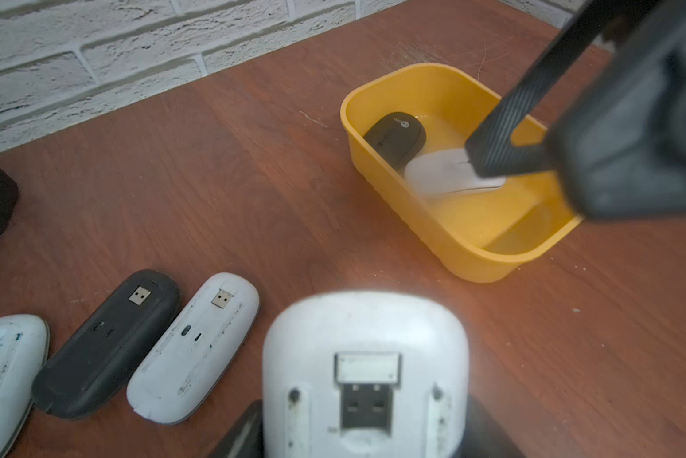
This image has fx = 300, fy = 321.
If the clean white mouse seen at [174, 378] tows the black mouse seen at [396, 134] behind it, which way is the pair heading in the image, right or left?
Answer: left
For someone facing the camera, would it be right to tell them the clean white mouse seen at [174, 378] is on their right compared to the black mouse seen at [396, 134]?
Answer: yes
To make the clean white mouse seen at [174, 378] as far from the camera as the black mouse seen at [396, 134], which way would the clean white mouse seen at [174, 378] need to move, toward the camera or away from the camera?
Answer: away from the camera
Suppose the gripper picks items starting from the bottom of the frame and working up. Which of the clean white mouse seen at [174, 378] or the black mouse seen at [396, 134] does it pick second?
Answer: the black mouse
